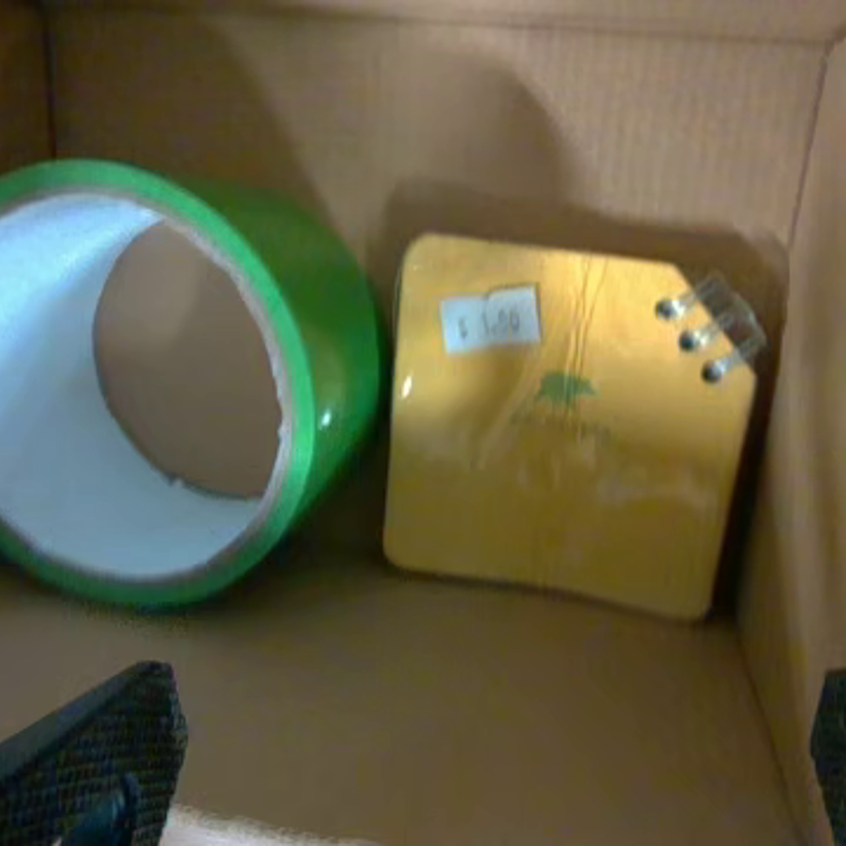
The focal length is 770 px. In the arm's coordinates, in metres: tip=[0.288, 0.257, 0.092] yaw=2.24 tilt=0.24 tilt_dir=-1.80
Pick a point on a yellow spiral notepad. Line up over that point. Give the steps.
Yellow spiral notepad: pixel (572, 374)
Where the gripper would land: (559, 481)
Offset right in the picture ≈ 0.003 m
Offset up in the picture ≈ 0.026 m
Picture right, in the arm's axes = (cos(yaw), sin(yaw)) = (cos(2.24), sin(2.24)) = (-0.620, 0.784)
Picture up, in the arm's axes = (-sin(yaw), cos(yaw)) = (-0.784, -0.620)
Move = offset right × picture right + offset up × picture up = 0.003 × (-0.620, 0.784) + 0.026 × (-0.784, -0.620) = (-0.022, -0.014) m
New position = tip + move = (0.288, 0.257) + (-0.022, -0.014) = (0.266, 0.243) m
Distance to move = √((-0.022)² + (-0.014)²) = 0.026 m
Lined up before moving (within 0.02 m)? 0.026 ≥ 0.02, so no
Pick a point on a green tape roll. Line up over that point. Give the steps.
Green tape roll: pixel (135, 539)
Where the gripper would land: (559, 481)
Offset right in the picture ≈ -0.096 m
Offset up in the picture ≈ -0.012 m
Picture right, in the arm's axes = (cos(yaw), sin(yaw)) = (cos(2.24), sin(2.24)) = (-0.620, 0.784)
Picture up, in the arm's axes = (-sin(yaw), cos(yaw)) = (-0.784, -0.620)
Move = offset right × picture right + offset up × picture up = -0.096 × (-0.620, 0.784) + (-0.012) × (-0.784, -0.620) = (0.069, -0.068) m
New position = tip + move = (0.288, 0.257) + (0.069, -0.068) = (0.357, 0.189) m
Distance to move = √(0.069² + (-0.068)²) = 0.097 m
Lined up before moving (within 0.02 m)? 0.097 ≥ 0.02, so no
